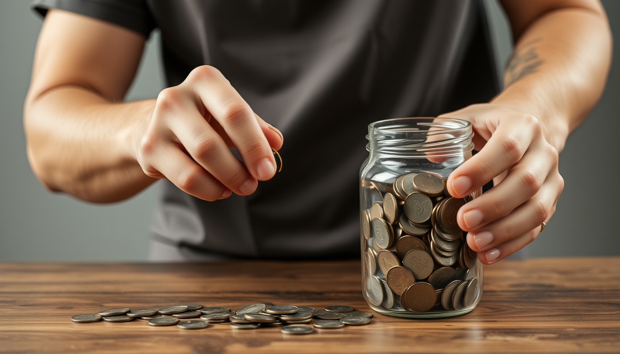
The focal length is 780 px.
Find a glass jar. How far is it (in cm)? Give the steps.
Location: (415, 219)
Edge pixels: (410, 119), (421, 316)
Span in pixels = √((421 - 410)² + (316 - 119)²) = 197 px
True span ≈ 14.3 cm
Depth = focal length · true span / span in pixels = 780 · 14.3 / 197 = 56.6 cm
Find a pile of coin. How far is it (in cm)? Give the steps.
Location: (240, 318)
Edge pixels: (71, 318), (369, 318)
Span in pixels = 369 - 71 = 298 px
True span ≈ 22.1 cm
Depth = focal length · true span / span in pixels = 780 · 22.1 / 298 = 57.8 cm
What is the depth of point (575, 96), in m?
0.725
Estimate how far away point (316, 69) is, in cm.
83.0
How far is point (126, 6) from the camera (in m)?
0.836
